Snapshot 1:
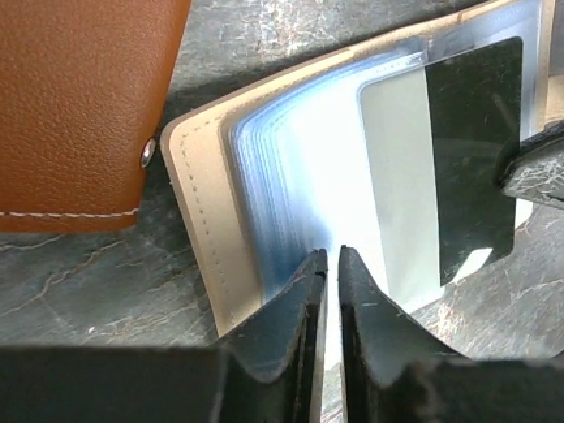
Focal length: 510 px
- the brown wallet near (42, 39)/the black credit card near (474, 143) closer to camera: The brown wallet
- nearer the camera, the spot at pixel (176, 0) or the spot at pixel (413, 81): The spot at pixel (176, 0)
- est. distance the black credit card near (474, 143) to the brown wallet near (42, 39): 126 millimeters
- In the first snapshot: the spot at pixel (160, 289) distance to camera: 131 millimeters
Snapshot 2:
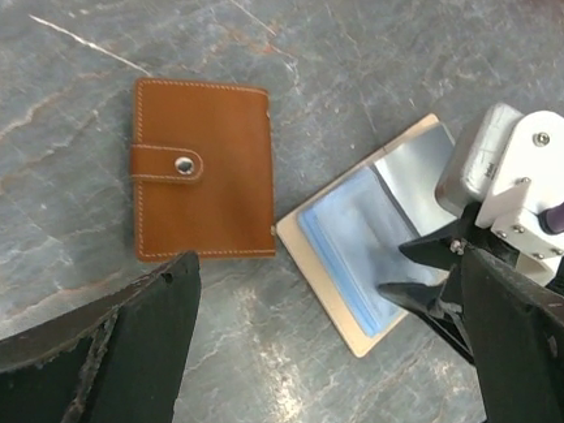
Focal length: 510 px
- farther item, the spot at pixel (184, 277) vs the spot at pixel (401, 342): The spot at pixel (401, 342)
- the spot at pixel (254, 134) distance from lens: 312 millimeters
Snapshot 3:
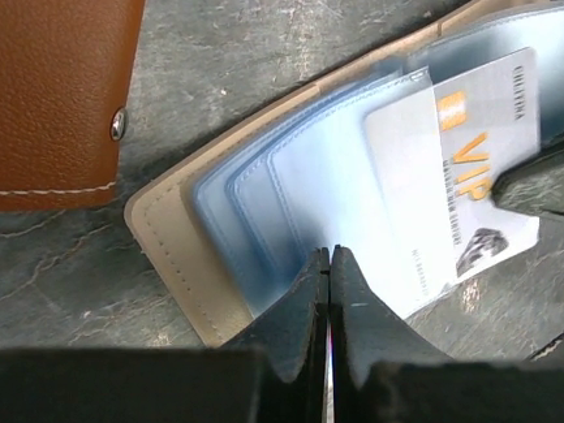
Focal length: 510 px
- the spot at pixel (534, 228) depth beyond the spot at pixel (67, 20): 101 millimeters
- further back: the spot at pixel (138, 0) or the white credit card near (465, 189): The white credit card near (465, 189)
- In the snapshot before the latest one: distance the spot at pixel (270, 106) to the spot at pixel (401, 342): 183 millimeters
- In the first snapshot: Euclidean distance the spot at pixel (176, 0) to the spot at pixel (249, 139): 34 millimeters
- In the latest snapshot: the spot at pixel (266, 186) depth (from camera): 130 millimeters
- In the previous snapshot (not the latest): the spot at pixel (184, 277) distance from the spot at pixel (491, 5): 406 millimeters
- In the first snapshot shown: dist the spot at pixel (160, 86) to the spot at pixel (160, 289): 53 millimeters
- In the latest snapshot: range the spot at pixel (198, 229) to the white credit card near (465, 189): 87 millimeters
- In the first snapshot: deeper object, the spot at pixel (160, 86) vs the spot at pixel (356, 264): The spot at pixel (356, 264)
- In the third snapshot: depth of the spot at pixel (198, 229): 128 millimeters
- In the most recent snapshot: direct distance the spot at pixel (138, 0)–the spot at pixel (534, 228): 160 millimeters
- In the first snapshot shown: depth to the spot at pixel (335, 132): 133 millimeters
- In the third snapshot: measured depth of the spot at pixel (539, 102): 155 millimeters
